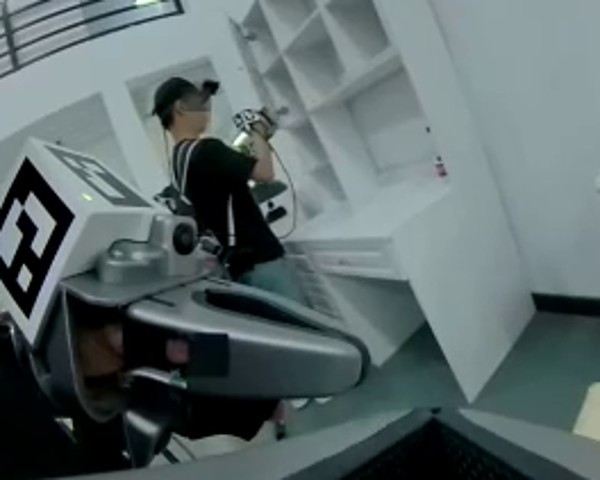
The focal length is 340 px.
| distance from camera to point [164, 10] | 2.7 m |
| distance camera to point [271, 39] | 1.7 m |
| point [401, 153] camera depth | 1.4 m |
| point [492, 381] depth value | 1.1 m |
